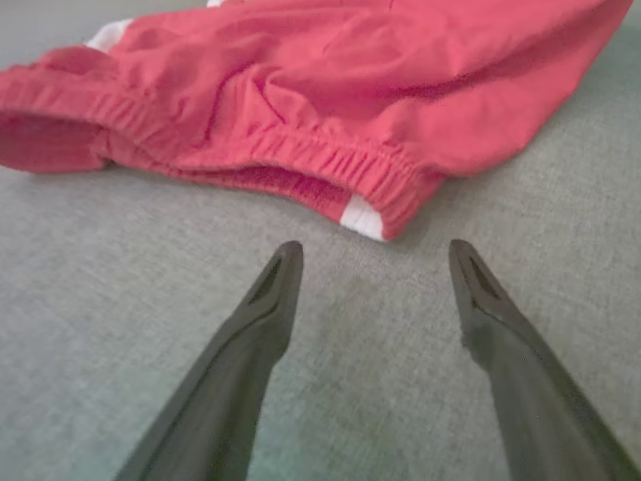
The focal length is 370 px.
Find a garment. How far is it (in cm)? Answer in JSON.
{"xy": [315, 165], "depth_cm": 12.0}
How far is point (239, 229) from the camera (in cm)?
13.6
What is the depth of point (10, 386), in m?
0.10
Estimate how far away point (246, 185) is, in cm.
14.6
